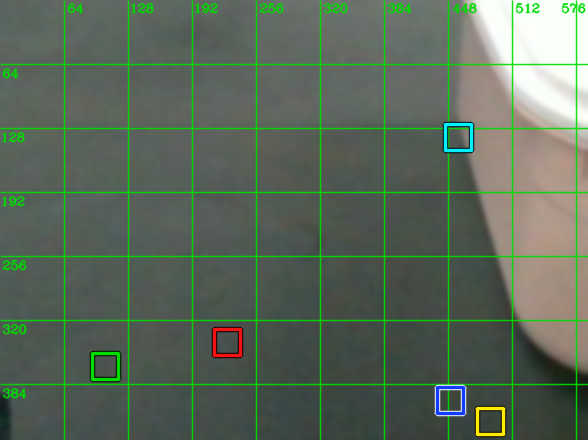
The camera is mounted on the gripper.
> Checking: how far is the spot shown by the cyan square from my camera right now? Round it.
~24 inches
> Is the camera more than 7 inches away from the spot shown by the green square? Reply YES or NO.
YES
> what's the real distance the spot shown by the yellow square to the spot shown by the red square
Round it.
~5 inches
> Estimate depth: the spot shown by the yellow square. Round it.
~15 inches
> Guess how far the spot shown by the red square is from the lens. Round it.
~17 inches
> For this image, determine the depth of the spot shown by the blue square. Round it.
~16 inches
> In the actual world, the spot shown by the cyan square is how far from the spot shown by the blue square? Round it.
~10 inches
